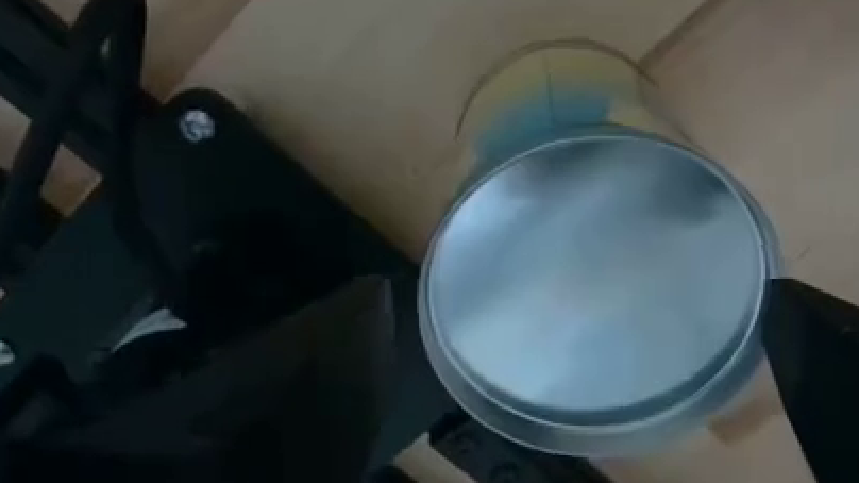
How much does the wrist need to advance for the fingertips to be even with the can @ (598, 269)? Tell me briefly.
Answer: Along the tool axis, the can @ (598, 269) sits beyond the tool tip by 2.4 centimeters.
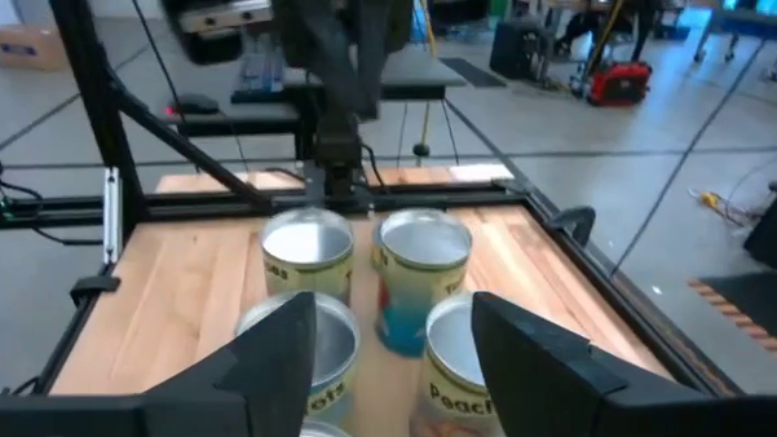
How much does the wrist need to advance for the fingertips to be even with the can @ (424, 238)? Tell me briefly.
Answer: Along the tool axis, the can @ (424, 238) sits beyond the tool tip by 19.4 centimeters.
